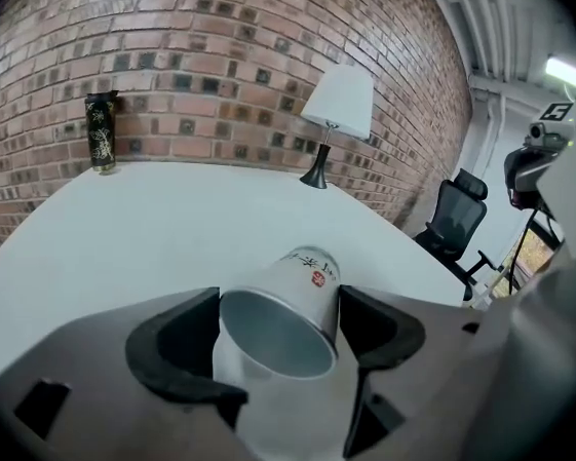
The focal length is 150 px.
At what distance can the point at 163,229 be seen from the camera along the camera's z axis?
16.2 cm

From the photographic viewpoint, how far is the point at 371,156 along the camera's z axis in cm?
70.1

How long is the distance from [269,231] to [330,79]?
1.390 feet

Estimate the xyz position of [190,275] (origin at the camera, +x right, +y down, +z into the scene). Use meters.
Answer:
(-0.091, 0.044, 0.129)

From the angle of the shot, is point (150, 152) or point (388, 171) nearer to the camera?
point (150, 152)

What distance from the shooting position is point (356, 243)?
0.257m

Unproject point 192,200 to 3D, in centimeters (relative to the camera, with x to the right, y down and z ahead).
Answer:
(-16.2, -4.9, 23.2)

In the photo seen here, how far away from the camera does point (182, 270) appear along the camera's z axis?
0.130 m

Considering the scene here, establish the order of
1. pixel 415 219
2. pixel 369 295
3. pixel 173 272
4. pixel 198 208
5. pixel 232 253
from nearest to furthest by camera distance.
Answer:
1. pixel 369 295
2. pixel 173 272
3. pixel 232 253
4. pixel 198 208
5. pixel 415 219

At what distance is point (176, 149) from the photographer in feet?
1.139

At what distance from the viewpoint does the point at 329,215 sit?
32.5 cm

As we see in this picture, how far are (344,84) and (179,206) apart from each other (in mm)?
471

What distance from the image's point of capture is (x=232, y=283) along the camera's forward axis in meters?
0.137

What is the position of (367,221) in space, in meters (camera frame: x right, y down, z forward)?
(0.193, -0.020, 0.358)

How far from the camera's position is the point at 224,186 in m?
0.311

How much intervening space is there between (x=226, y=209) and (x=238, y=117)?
13.00 inches

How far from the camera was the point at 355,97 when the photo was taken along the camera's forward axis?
303mm

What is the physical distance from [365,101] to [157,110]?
56.5cm

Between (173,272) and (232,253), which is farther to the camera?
(232,253)

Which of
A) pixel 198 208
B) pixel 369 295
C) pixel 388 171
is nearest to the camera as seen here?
pixel 369 295

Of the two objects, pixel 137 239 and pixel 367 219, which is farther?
pixel 367 219

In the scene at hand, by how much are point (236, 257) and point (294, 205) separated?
0.186 m

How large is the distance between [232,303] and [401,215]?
1.769 m
